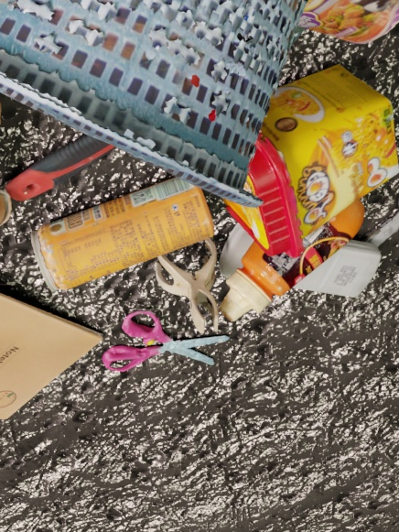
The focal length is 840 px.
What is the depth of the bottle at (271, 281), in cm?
72.2
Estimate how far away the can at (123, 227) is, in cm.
70.2
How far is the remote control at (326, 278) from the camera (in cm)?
78.3
